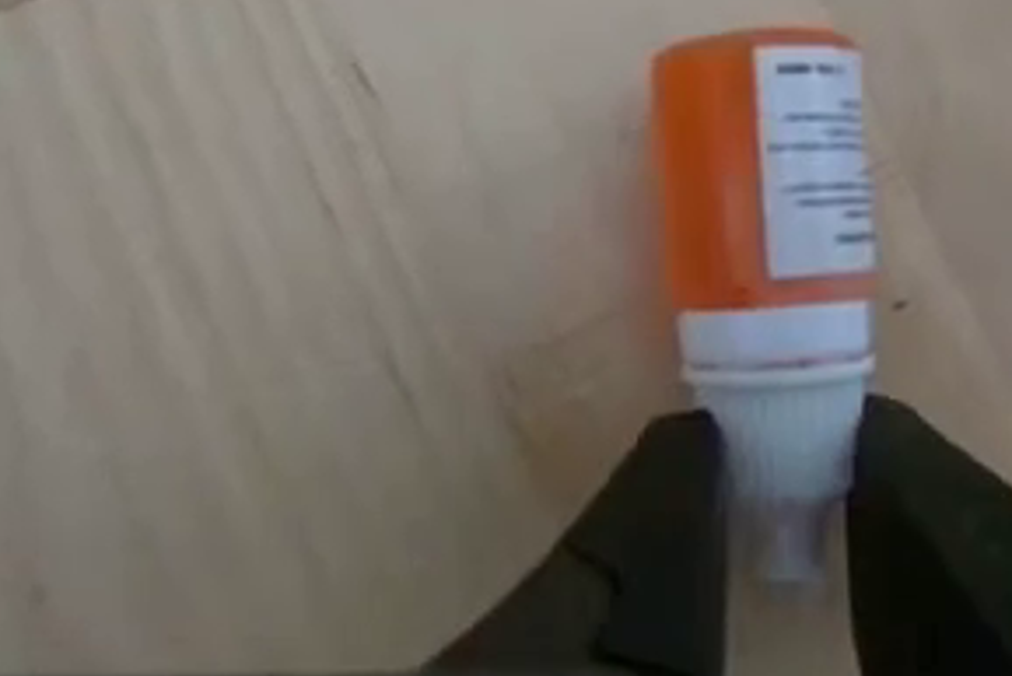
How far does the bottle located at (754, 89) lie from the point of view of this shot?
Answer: Roughly 89 mm.
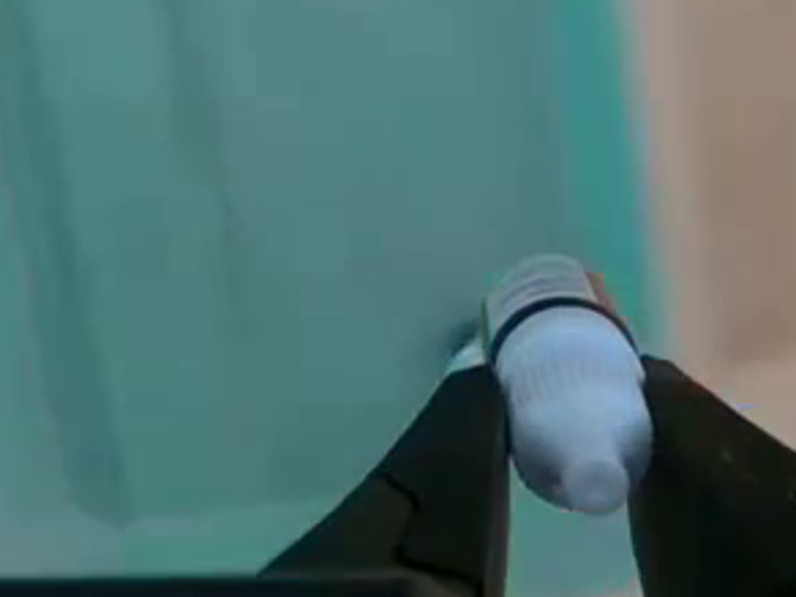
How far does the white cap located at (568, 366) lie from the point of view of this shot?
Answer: Roughly 92 mm.
